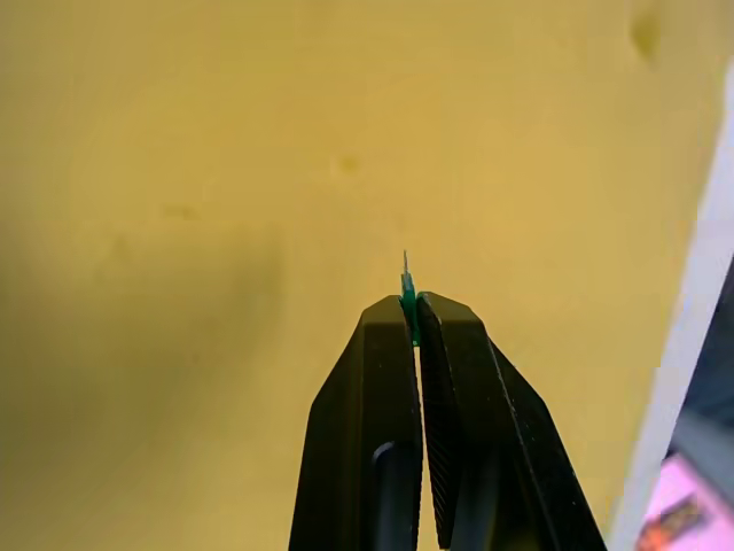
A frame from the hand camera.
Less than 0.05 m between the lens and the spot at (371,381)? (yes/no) no
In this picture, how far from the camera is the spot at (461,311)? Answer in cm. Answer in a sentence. In camera coordinates, the spot at (461,311) has a depth of 8.2 cm.
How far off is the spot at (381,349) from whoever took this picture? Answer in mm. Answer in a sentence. The depth of the spot at (381,349) is 71 mm.
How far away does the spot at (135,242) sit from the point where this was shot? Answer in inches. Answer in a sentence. The z-distance from the camera to the spot at (135,242) is 4.6 in.
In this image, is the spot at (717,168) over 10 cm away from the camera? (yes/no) yes
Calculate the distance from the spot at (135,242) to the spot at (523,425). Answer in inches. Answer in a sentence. The distance from the spot at (135,242) to the spot at (523,425) is 4.0 in.
